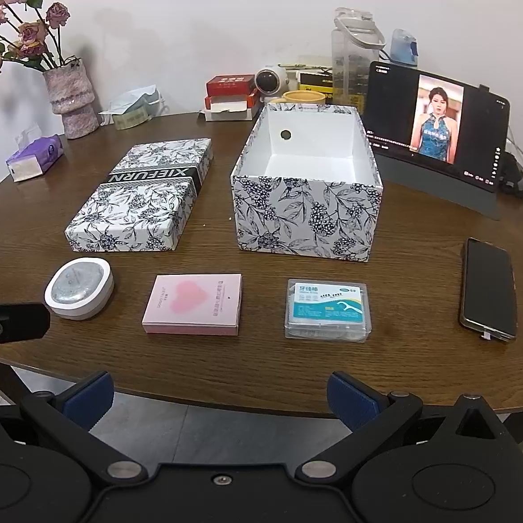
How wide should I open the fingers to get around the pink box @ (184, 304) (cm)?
9.3cm

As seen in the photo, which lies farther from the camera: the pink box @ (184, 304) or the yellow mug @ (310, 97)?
The yellow mug

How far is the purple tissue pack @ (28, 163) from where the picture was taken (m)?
0.651m

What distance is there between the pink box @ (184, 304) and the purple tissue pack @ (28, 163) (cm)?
61.8cm

